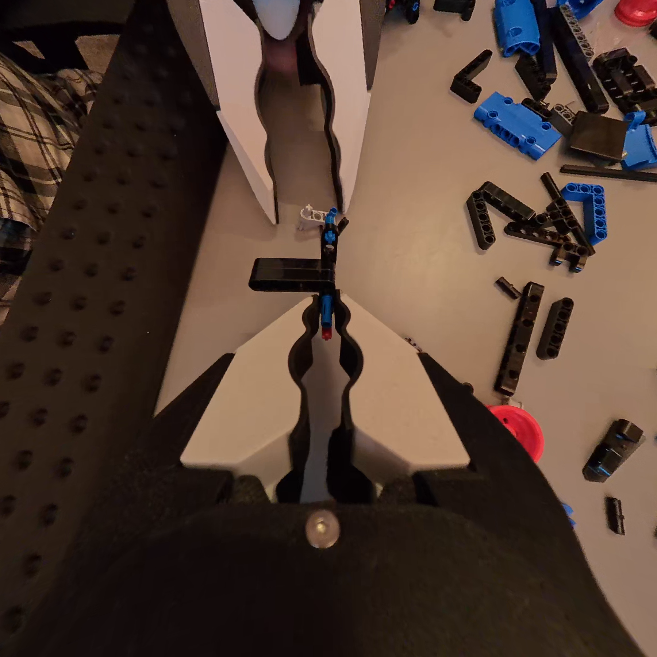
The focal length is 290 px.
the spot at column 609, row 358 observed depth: 17 cm
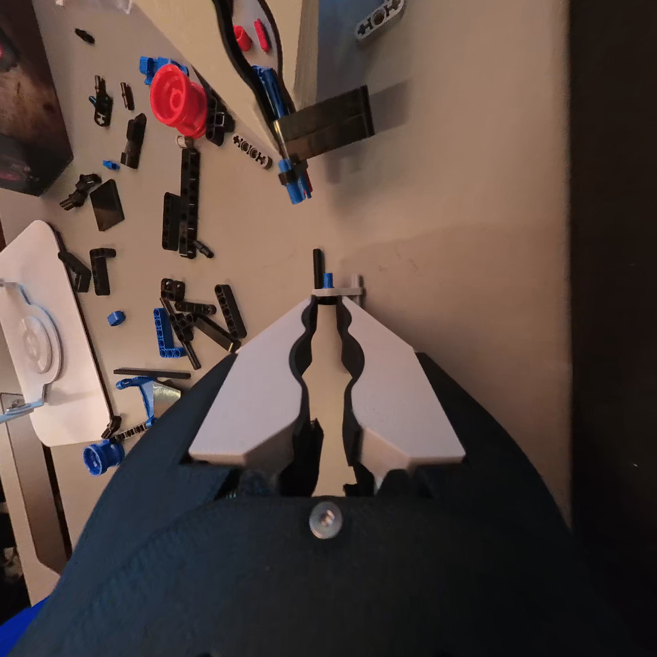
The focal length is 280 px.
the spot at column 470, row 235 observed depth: 13 cm
